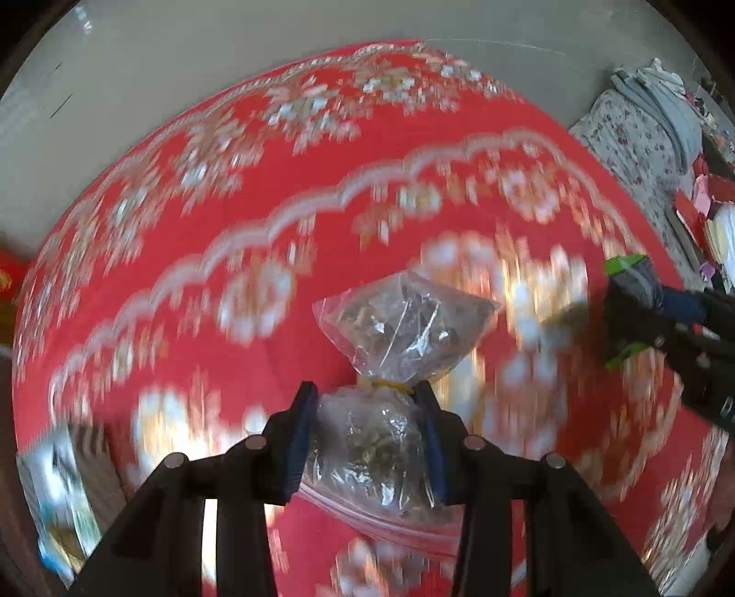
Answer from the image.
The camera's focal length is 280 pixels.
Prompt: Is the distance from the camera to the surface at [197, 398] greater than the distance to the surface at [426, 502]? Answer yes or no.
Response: yes

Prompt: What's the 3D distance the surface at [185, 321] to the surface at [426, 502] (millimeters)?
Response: 163 millimetres

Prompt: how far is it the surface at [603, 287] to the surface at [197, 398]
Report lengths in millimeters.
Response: 261 millimetres

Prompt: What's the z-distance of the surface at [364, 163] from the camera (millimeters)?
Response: 180 millimetres

